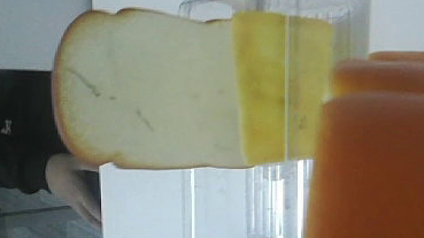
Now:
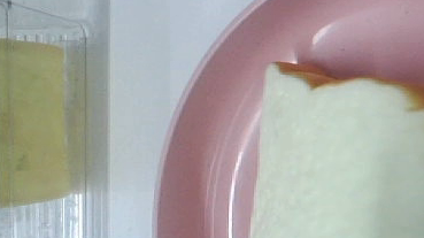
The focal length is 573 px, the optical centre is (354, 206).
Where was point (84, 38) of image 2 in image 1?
[348, 14]
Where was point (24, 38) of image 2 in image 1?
[308, 15]
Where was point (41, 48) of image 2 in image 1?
[319, 24]
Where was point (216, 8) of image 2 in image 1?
out of view
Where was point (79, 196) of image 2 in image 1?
hidden
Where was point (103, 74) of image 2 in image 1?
[365, 44]
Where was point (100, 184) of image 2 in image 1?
hidden
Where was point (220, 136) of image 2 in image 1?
out of view
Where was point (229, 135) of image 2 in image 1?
out of view
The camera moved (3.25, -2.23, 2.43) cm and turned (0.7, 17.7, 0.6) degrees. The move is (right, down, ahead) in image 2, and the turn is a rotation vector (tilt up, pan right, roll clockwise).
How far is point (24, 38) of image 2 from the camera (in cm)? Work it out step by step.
In image 1: (308, 15)
Lens distortion: too large to triangulate
Estimated depth ≈ 27.8 cm
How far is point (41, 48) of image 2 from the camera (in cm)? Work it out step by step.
In image 1: (319, 24)
Lens distortion: too large to triangulate
Estimated depth ≈ 28.4 cm
